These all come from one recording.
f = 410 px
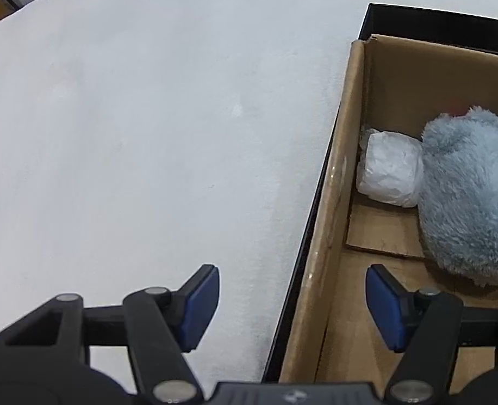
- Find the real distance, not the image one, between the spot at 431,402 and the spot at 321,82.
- ~0.287 m.
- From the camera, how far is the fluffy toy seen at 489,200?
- ~0.153 m.
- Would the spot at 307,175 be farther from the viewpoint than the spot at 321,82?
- No.
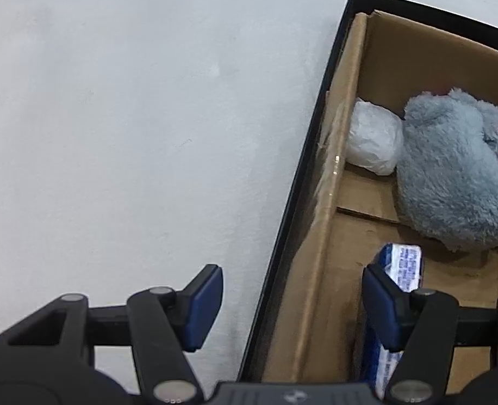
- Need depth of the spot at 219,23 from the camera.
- ~0.341 m.
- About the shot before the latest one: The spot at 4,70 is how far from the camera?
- ~0.462 m.
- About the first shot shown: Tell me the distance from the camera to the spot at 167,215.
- ~0.282 m.
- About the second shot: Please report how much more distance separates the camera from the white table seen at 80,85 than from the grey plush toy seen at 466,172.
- ~0.136 m.
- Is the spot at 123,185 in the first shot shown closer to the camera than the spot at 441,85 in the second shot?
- No.
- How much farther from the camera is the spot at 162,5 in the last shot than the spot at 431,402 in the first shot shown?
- 0.302 m.
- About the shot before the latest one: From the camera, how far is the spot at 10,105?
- ~0.411 m.
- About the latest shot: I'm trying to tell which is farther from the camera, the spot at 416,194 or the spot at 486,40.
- The spot at 486,40.
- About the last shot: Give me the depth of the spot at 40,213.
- ~0.258 m.
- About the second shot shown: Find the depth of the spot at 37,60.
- ~0.332 m.
